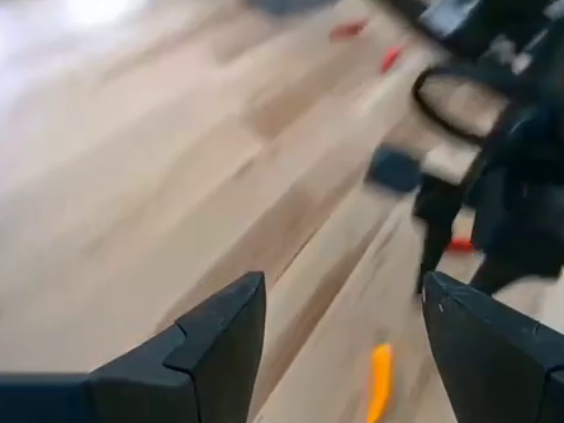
- what is distance of the point at column 228, row 44 to the camera
Reply in plain English.
- The distance from the camera to the point at column 228, row 44 comes out to 0.444 m.
- Checking: how far is the point at column 27, row 47 from my camera right now? Reply in plain English.
- The point at column 27, row 47 is at a depth of 0.353 m.
- Would the point at column 292, row 374 be more than 0.2 m from the camera in this shot?
- Yes.
- How far apart are the point at column 27, row 47 and the point at column 14, row 286 in real space, point to point? Reply in plain English.
- Straight-line distance, the point at column 27, row 47 to the point at column 14, row 286: 0.209 m.
- If you stretched a string from the point at column 311, row 355 straight to the orange chilli located at column 379, row 383, how long would it be? Reply in plain English.
- The segment joining the point at column 311, row 355 and the orange chilli located at column 379, row 383 has a length of 0.055 m.
